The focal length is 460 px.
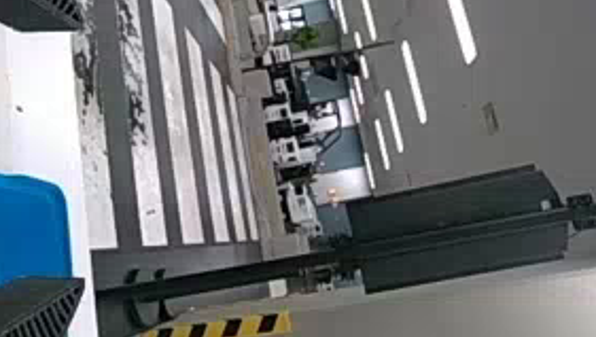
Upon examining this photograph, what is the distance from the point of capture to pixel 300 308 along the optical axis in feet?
8.123

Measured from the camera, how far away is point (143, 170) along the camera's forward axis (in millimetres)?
2847

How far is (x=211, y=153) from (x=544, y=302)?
327.5cm

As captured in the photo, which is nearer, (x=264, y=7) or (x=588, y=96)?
(x=588, y=96)

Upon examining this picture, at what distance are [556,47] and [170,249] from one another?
9.384 ft

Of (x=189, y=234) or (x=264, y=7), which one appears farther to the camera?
(x=264, y=7)

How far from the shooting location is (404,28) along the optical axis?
22.192ft

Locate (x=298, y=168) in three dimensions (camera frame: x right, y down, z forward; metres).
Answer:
(-0.033, -0.007, 8.740)

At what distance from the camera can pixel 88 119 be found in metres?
2.233

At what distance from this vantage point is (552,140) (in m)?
3.431

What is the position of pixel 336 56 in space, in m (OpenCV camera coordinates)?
(0.559, -1.725, 7.081)

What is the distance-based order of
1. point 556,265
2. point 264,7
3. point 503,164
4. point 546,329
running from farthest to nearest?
point 264,7
point 503,164
point 556,265
point 546,329

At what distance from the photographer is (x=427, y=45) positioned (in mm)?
5967

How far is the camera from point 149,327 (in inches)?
97.87

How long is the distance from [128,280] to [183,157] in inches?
60.86

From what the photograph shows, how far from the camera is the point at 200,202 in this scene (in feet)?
13.208

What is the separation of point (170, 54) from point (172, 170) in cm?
115.8

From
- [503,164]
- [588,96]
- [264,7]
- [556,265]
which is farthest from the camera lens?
[264,7]

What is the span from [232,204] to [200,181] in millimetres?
1193

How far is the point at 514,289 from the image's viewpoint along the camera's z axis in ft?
7.508

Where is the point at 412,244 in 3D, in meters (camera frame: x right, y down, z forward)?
(0.384, 0.260, 1.639)

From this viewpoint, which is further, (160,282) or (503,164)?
(503,164)

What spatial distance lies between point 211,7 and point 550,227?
223.82 inches
